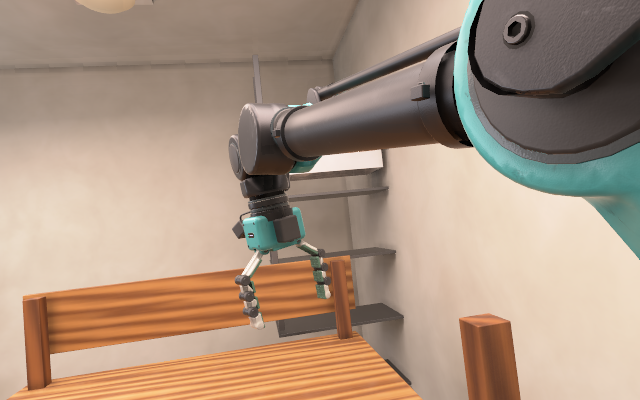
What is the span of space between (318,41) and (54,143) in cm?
199.9

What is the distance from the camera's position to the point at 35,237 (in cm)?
258.7

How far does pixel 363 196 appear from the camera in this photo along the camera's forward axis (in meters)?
2.548

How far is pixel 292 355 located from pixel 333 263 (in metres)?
0.364

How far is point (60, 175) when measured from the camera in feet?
8.665

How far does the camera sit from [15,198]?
8.476 feet

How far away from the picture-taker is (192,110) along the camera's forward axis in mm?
2826

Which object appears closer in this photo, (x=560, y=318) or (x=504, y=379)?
(x=504, y=379)

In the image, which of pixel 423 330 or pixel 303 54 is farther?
pixel 303 54

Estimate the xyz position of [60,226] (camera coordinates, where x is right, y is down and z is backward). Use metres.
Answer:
(-1.800, 0.184, -2.618)

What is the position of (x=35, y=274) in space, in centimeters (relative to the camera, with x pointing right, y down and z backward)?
(-193.8, 50.7, -257.0)

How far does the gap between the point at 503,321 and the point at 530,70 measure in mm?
486

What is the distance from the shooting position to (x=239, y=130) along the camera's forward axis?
50.8 cm

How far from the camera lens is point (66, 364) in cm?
256.2

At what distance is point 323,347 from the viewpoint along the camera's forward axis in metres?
1.386

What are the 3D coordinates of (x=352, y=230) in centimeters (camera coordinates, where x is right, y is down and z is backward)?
(25.2, 23.6, -292.3)

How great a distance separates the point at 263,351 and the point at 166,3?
1.898 m

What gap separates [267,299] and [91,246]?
1.800 m

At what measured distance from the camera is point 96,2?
1.812 metres

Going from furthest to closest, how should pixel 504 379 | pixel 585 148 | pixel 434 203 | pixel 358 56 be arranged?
pixel 358 56, pixel 434 203, pixel 504 379, pixel 585 148

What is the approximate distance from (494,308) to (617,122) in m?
1.260

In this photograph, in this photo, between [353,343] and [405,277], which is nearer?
[353,343]

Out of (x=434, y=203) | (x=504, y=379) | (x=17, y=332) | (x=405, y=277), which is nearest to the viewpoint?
(x=504, y=379)
